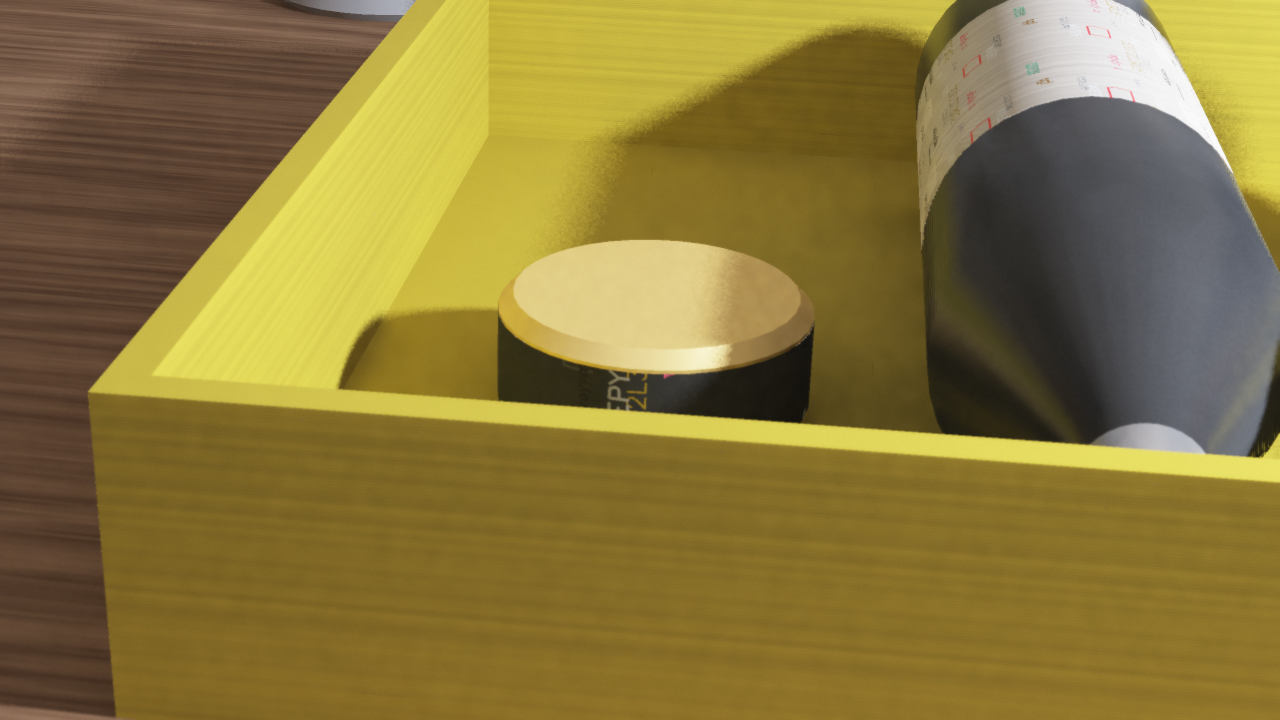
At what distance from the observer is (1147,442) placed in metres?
0.424

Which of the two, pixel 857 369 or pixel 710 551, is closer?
pixel 710 551

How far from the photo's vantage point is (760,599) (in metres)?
0.402

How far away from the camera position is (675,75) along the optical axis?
2.513ft

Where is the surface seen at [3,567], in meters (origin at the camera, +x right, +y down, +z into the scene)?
(-0.149, 0.049, 0.485)

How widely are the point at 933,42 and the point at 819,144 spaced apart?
0.093 metres

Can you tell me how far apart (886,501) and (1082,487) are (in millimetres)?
36

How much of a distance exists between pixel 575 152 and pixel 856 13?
115 mm

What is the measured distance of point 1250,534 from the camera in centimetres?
38.5

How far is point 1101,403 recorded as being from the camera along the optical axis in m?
0.443

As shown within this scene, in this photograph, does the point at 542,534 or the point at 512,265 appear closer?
the point at 542,534

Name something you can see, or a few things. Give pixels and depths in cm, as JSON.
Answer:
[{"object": "bottle", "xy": [1086, 239], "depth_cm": 47.1}]

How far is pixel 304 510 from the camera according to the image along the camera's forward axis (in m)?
0.405

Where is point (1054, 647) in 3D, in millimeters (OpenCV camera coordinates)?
(80, 56, 400)

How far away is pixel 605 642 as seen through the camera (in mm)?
410

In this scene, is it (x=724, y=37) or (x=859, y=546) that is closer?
(x=859, y=546)

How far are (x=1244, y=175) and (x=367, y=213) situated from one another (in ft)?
1.132

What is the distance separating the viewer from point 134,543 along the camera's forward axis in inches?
16.25
